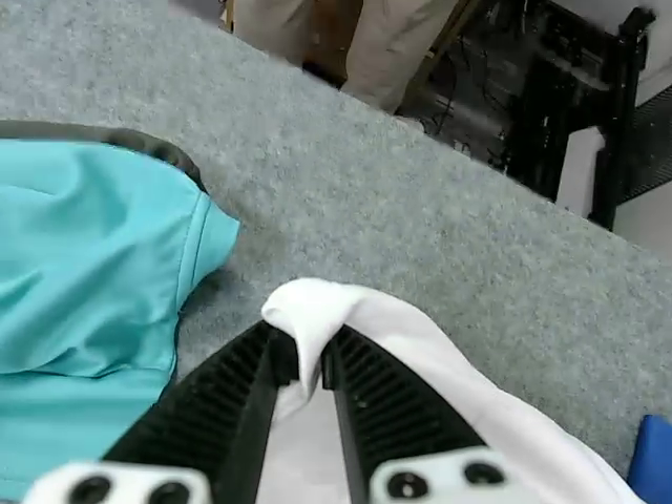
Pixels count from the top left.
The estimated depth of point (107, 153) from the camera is 0.268 metres.
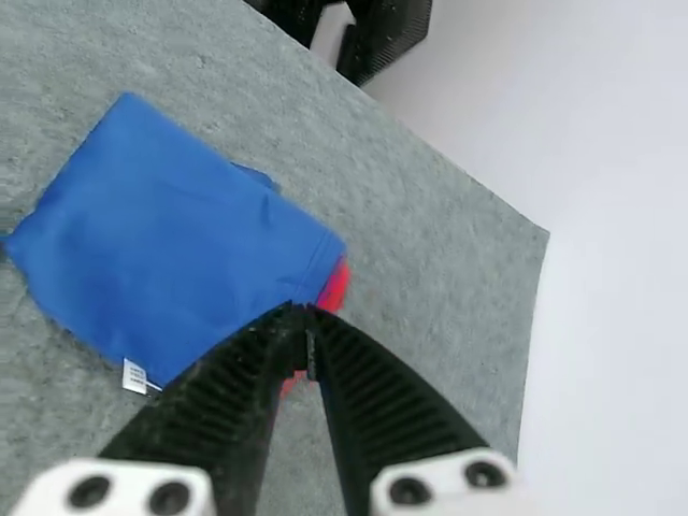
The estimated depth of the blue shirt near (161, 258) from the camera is 0.297 metres.
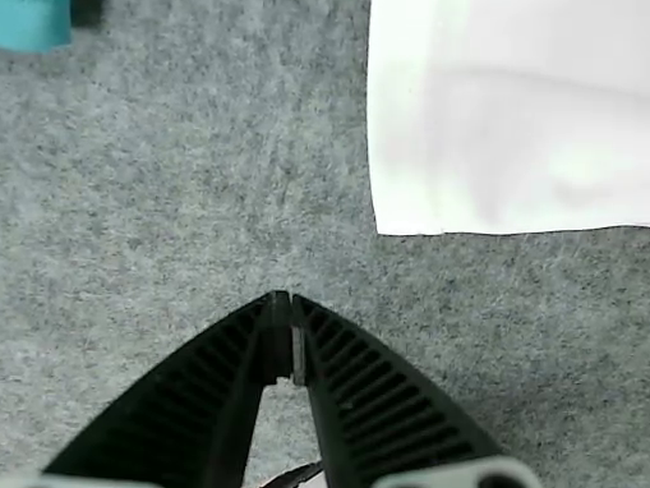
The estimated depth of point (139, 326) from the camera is 0.213 metres.
